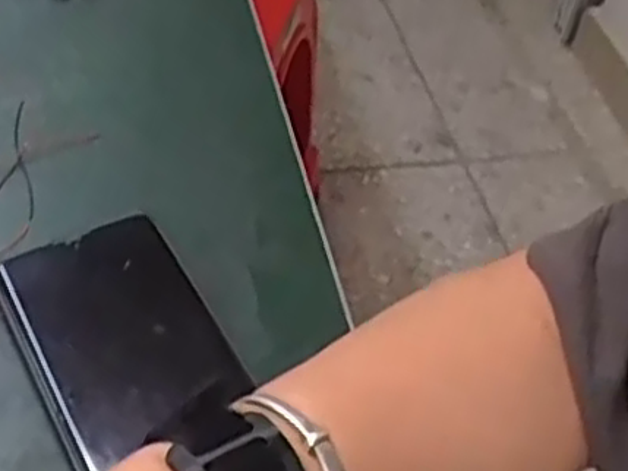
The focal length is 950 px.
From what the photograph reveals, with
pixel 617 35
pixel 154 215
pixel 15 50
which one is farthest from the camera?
pixel 617 35

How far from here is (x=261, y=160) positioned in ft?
1.515

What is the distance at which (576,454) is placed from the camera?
35.5 centimetres

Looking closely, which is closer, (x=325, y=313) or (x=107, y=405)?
(x=107, y=405)

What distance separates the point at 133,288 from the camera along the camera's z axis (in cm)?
39.1

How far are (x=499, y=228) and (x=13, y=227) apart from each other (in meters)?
1.130

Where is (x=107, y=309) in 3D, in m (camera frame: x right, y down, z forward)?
(-0.084, 0.030, 0.383)

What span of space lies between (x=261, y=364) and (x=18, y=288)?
106mm

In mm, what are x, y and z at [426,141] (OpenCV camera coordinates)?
(185, -157, 1596)

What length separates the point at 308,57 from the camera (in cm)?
120.3

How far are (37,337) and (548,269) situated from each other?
0.651 feet

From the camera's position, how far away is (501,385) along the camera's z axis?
34.0 centimetres

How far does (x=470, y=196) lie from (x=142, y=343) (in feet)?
3.833

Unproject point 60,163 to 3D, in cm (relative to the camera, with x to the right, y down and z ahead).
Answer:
(-12.1, -3.5, 44.7)

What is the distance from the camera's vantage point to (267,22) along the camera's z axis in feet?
3.602

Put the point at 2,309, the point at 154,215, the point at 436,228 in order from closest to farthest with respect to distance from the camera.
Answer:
the point at 2,309 → the point at 154,215 → the point at 436,228

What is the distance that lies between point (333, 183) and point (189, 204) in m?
1.045

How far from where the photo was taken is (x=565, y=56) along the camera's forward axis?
1.843 metres

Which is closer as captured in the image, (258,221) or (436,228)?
(258,221)

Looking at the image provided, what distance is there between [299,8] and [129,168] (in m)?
0.731

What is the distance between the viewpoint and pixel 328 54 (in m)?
1.658

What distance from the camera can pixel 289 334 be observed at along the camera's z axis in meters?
0.388

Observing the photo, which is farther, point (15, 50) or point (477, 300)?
point (15, 50)
